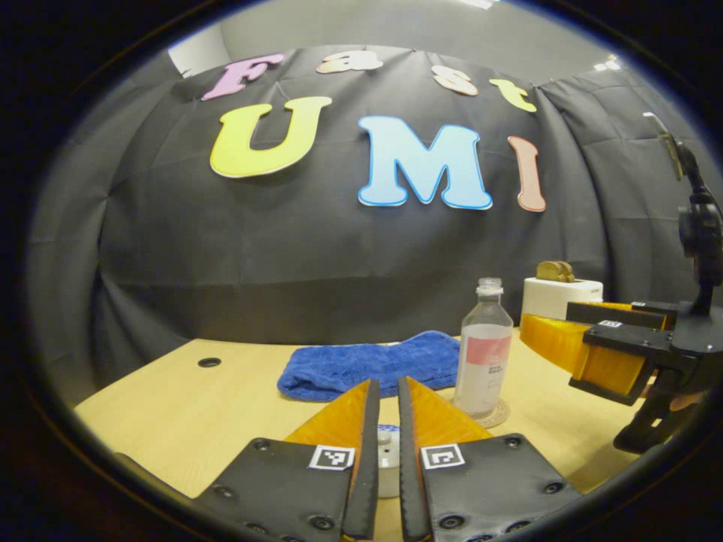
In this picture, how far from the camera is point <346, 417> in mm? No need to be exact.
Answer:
90
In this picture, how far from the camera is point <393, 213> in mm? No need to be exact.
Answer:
575
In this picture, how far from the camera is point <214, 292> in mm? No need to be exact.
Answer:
558
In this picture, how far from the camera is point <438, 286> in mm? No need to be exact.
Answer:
589
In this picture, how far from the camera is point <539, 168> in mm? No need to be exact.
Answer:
592
